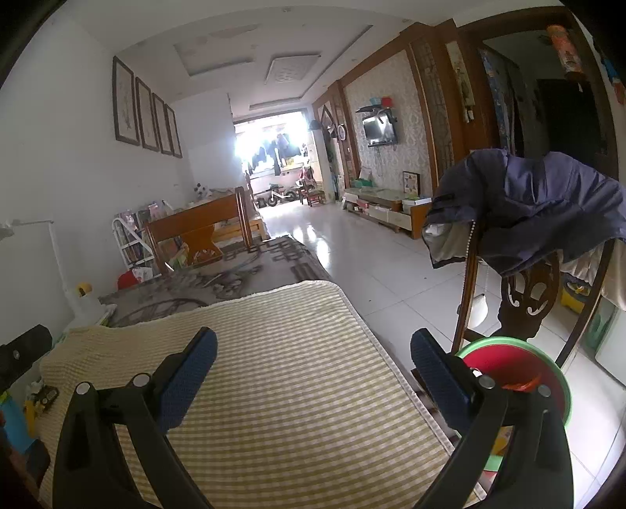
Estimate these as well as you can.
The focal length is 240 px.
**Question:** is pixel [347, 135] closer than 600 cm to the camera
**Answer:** yes

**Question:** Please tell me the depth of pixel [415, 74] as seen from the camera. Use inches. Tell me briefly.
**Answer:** Measured from the camera, pixel [415, 74] is 70.1 in away.

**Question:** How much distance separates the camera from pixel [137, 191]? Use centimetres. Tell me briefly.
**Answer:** The camera sees pixel [137, 191] at a depth of 133.7 cm.

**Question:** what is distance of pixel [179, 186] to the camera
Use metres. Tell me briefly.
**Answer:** The distance from the camera to pixel [179, 186] is 2.461 m.

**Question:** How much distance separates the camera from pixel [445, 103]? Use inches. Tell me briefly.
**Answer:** From where the picture was taken, pixel [445, 103] is about 63.9 in away.

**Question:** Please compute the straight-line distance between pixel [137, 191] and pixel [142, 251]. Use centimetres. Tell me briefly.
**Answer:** The segment joining pixel [137, 191] and pixel [142, 251] has a length of 64.7 cm.

